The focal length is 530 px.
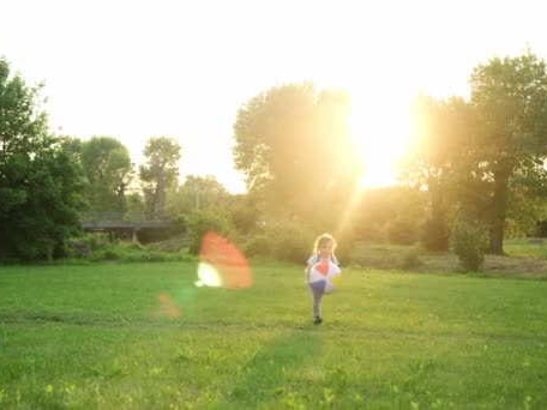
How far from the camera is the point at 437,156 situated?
4860 cm

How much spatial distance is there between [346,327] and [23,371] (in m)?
7.41

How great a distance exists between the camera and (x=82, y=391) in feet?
24.6

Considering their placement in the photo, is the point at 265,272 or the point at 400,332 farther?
the point at 265,272

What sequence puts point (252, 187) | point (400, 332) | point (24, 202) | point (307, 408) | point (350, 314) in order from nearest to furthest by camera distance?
point (307, 408), point (400, 332), point (350, 314), point (24, 202), point (252, 187)

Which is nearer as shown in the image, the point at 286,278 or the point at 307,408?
the point at 307,408

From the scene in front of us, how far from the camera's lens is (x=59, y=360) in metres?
9.47

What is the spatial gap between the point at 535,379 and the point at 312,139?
55.0m

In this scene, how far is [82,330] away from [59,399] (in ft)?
18.4

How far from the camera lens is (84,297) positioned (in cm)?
1866

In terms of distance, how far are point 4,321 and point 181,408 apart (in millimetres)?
9440

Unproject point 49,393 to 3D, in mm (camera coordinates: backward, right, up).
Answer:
(-7442, -3088, -2612)

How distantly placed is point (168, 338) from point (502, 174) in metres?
40.4

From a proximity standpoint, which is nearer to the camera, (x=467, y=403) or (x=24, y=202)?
(x=467, y=403)

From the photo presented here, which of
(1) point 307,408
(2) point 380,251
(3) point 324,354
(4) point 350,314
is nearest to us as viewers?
(1) point 307,408

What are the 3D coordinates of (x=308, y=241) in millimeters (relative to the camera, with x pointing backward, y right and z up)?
(-39801, 2679, -2756)

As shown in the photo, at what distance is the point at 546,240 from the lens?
71.6 meters

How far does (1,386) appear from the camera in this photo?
789 cm

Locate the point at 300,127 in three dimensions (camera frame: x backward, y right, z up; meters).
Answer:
(-63.36, 3.26, 9.28)

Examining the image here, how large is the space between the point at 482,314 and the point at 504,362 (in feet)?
20.7

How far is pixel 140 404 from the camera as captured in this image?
700 centimetres

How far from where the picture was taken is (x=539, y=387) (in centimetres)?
786

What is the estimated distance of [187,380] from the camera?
320 inches
